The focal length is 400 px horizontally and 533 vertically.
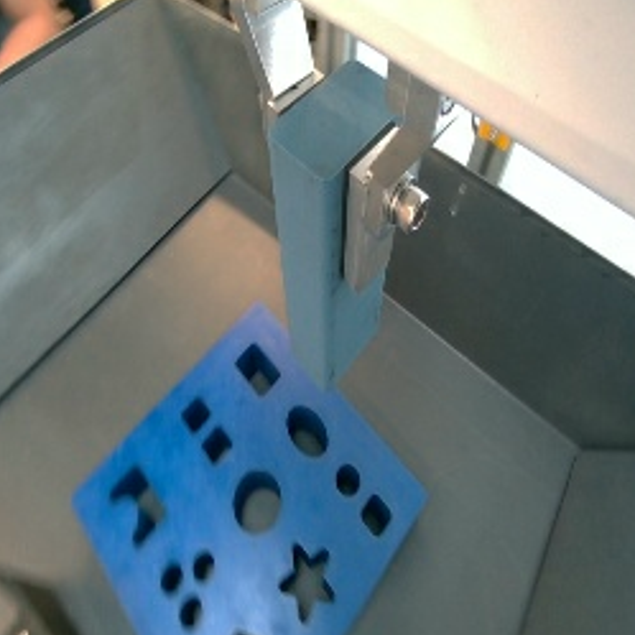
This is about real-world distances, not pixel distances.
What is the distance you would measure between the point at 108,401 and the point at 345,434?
268mm

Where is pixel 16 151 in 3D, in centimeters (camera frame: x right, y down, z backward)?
(-33.4, -13.8, -43.1)

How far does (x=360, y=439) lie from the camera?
0.375m

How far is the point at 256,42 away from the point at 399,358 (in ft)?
1.275

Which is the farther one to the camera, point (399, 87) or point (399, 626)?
point (399, 626)

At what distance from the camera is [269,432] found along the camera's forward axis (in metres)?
0.377

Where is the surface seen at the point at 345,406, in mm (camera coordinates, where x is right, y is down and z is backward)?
(27, 65, -389)

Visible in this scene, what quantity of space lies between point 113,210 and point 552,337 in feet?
1.681

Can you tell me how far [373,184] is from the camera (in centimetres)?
10.7

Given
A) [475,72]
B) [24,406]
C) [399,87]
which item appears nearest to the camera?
[475,72]

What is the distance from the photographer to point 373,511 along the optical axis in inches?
14.88

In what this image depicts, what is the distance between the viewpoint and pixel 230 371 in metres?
0.403

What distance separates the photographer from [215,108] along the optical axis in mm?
557

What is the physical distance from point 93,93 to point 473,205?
1.475 ft

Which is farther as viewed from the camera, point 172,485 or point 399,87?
point 172,485

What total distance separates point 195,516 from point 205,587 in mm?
45

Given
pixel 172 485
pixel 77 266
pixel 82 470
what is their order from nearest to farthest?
pixel 172 485 < pixel 82 470 < pixel 77 266

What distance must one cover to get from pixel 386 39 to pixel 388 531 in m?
0.322

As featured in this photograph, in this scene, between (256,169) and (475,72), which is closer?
(475,72)

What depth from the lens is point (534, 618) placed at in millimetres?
353

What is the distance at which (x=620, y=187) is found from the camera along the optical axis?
0.203 ft

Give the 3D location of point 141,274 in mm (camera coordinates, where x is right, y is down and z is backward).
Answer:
(-229, -42, -510)

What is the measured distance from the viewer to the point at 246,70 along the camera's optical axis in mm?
495
